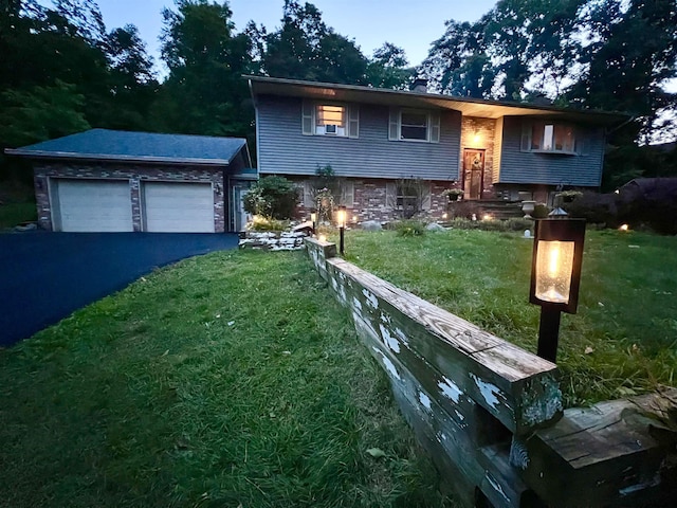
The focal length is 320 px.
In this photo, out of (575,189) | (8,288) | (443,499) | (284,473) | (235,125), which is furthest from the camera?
(235,125)

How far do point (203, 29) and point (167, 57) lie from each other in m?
3.11

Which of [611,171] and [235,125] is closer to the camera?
[611,171]

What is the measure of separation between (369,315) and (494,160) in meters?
11.5

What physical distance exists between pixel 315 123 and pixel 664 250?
8.58 metres

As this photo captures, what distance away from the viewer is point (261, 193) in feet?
28.3

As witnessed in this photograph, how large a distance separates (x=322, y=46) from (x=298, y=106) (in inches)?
675

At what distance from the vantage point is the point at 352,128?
33.3 ft

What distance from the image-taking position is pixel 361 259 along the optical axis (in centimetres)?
351

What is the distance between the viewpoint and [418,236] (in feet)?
18.1

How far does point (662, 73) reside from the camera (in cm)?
1605

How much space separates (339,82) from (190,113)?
9.96 metres

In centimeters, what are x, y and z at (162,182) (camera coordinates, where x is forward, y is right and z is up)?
(1064, -585, 237)

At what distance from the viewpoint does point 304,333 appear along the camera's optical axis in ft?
8.39

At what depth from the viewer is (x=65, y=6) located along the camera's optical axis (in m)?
18.1

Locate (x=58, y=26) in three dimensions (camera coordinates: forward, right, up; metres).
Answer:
(17.31, -15.11, 12.26)

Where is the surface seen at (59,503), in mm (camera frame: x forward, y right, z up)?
(1413, -1229, -1098)

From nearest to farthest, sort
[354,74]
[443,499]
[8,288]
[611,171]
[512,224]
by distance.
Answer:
[443,499]
[8,288]
[512,224]
[611,171]
[354,74]

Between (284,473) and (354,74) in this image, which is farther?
(354,74)

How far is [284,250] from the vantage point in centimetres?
623

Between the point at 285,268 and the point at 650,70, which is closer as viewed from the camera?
the point at 285,268

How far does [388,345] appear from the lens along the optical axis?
1.69 m

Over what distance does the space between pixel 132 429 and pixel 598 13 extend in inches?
1044
